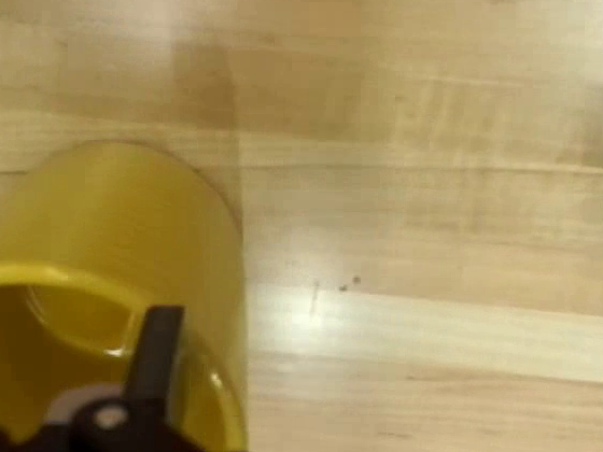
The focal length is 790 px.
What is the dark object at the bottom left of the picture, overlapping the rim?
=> Part of a gripper
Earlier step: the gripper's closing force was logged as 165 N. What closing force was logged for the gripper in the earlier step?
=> 165 N
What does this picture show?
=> A yellow mug lies on a light wooden surface with a dark gripper reaching to its rim.
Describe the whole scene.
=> A shiny yellow mug takes up the lower left of the view, with a dark gripper finger at its rim. The rest of the view is a pale wooden surface with visible grain, a patch of glare and a couple of small dark specks.
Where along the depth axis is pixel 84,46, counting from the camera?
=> 0.241 m
